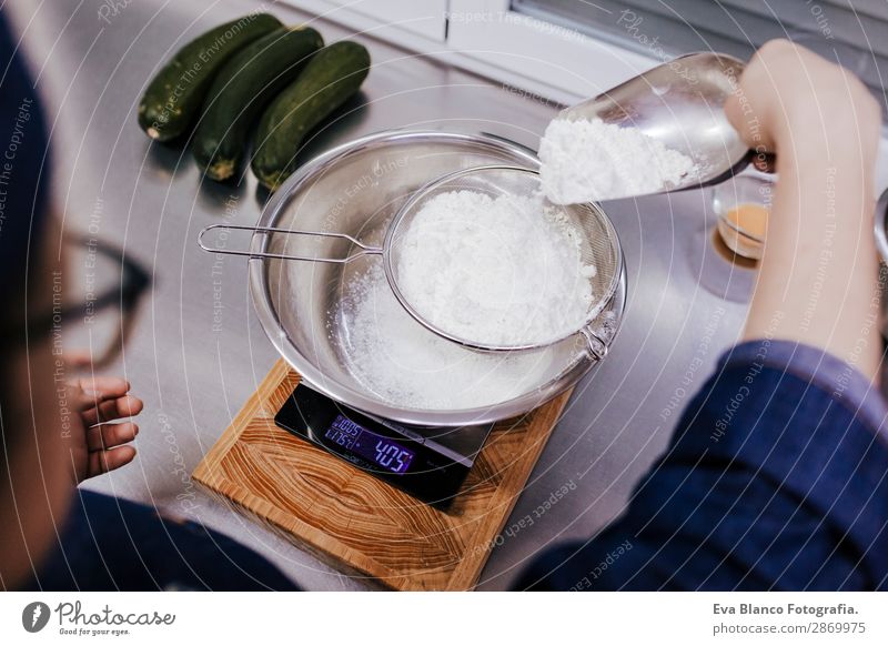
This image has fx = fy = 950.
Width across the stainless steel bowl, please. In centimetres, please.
29.4 cm
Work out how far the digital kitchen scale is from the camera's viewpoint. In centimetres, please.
77.6 cm
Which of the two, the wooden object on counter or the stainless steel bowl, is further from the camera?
the stainless steel bowl
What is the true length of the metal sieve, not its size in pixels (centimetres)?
36.5 cm
